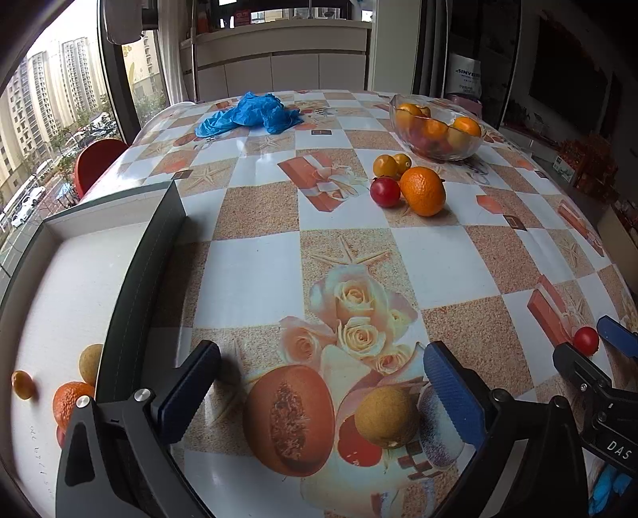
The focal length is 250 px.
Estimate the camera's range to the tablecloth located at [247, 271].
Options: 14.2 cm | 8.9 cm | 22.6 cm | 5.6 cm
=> 14.2 cm
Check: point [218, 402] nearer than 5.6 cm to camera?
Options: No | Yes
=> No
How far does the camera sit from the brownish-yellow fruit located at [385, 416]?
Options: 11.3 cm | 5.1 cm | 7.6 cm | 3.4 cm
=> 7.6 cm
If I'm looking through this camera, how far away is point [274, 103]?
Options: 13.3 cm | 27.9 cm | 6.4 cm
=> 27.9 cm
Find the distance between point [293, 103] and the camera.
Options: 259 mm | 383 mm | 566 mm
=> 383 mm
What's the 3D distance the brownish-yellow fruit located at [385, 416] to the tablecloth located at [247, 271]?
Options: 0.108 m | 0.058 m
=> 0.108 m
